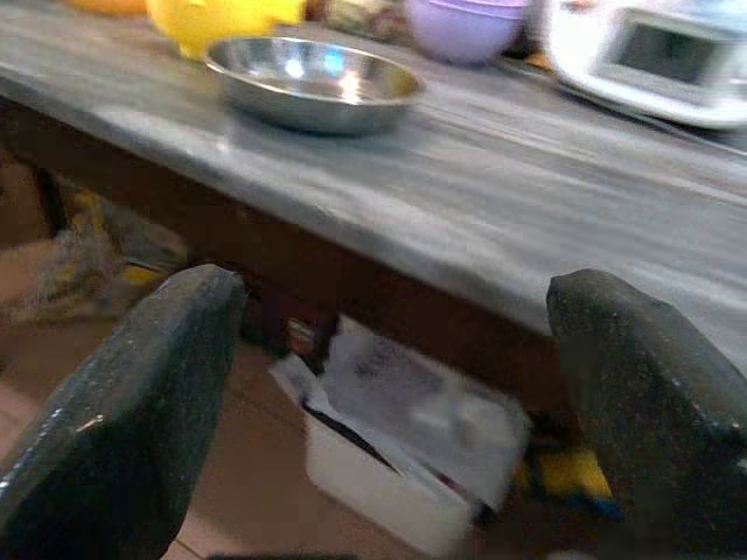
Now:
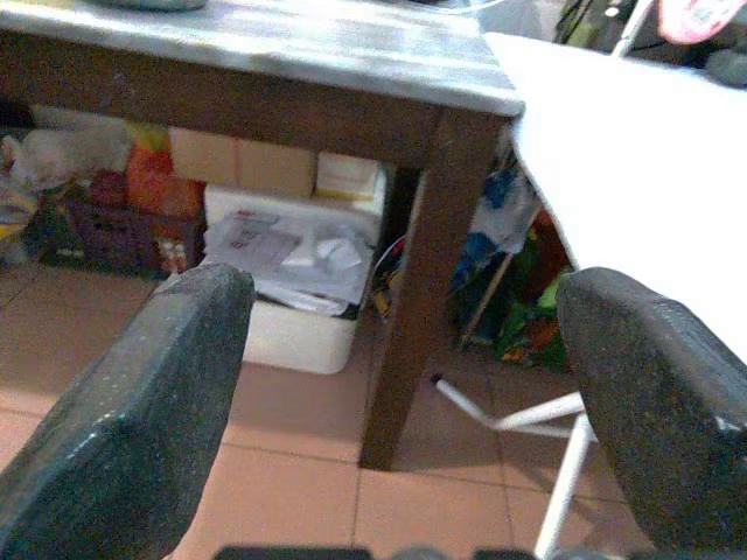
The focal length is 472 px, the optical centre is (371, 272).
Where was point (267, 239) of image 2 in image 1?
[401, 374]
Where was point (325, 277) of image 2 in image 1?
[460, 452]
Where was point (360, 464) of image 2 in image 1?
out of view
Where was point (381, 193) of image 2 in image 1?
hidden
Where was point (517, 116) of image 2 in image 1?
out of view
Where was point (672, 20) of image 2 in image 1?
out of view
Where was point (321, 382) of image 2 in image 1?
out of view
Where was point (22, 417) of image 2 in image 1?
hidden
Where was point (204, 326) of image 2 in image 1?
on the gripper
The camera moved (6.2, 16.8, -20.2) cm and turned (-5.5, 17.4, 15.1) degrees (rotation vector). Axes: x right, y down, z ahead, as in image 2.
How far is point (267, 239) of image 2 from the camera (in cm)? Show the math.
Same point in image 1: (401, 374)
Lens distortion: small
Without the rotation = (401, 374) rotated by (5.5, -17.4, -15.1) degrees = (278, 337)
Shift in y = 337 - 239 = 98 px
Pixels from centre = 337 - 272 = 65 px
Depth = (focal length · move down - pixels from centre · move ahead) / shift = (472 · 16.8 - 65 · (-20.2)) / 98 = (7929.6 - (-1313)) / 98 = 9242.6 / 98 = 94.3 cm
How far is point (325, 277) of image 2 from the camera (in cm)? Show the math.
Same point in image 1: (460, 452)
Lens distortion: small
Without the rotation = (460, 452) rotated by (5.5, -17.4, -15.1) degrees = (352, 389)
Shift in y = 389 - 277 = 112 px
Pixels from centre = 389 - 272 = 117 px
Depth = (focal length · move down - pixels from centre · move ahead) / shift = (472 · 16.8 - 117 · (-20.2)) / 112 = (7929.6 - (-2363.4)) / 112 = 10293 / 112 = 91.9 cm
